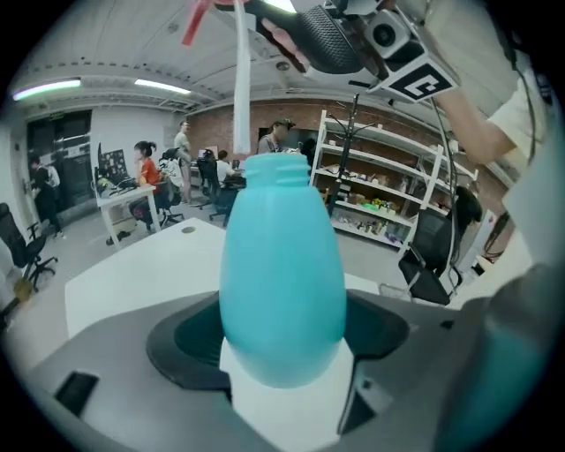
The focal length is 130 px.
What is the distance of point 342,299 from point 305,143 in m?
2.820

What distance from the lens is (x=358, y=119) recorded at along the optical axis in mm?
2015

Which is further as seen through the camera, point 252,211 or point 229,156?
point 229,156

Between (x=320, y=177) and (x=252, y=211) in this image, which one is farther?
(x=320, y=177)

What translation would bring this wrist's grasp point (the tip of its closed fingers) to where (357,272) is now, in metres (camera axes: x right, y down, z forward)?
(1.015, 0.580, 1.507)

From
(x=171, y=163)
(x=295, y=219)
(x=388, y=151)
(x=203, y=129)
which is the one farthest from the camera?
(x=203, y=129)

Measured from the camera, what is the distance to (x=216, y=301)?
62mm

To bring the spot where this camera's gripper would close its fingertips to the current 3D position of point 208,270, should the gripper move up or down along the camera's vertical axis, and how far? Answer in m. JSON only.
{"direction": "down", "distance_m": 0.074}

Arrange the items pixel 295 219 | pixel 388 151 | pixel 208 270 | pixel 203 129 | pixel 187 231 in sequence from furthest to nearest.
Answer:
pixel 203 129 > pixel 388 151 > pixel 187 231 > pixel 208 270 > pixel 295 219

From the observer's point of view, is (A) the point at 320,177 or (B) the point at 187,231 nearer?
(B) the point at 187,231

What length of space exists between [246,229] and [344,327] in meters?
0.080

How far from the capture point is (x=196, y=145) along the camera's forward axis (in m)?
3.451

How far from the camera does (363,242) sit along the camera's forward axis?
7.635ft

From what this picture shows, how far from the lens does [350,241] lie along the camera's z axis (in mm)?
2302

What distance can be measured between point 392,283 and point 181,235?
2.314 metres

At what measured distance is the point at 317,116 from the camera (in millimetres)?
2310

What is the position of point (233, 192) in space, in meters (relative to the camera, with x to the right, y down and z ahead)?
(-0.812, -0.555, 2.128)

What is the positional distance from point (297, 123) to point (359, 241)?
9.250 feet

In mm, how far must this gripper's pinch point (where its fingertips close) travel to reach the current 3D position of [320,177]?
2741

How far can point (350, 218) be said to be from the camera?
2.602 m

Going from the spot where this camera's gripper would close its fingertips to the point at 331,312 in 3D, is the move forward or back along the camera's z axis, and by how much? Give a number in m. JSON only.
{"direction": "back", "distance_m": 0.056}

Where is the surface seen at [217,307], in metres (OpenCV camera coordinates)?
(-0.035, 0.045, 0.062)

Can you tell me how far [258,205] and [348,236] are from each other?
2744 mm

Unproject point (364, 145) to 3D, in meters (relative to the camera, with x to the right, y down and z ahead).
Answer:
(1.640, -1.613, 2.167)

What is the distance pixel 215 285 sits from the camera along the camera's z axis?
0.985 feet

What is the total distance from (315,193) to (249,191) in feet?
0.099

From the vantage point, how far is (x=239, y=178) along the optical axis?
268.8 cm
